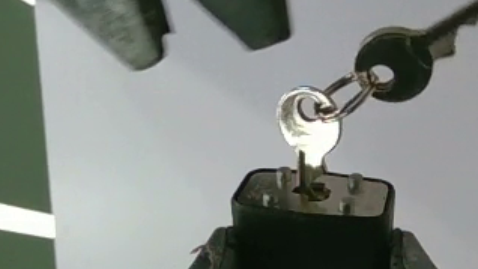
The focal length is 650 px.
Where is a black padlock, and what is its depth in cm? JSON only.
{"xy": [311, 244], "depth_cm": 13.1}
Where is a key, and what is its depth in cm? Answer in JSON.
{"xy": [311, 134], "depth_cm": 13.0}
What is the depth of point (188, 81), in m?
0.882
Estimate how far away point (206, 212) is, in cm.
82.9
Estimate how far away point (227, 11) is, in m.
0.166
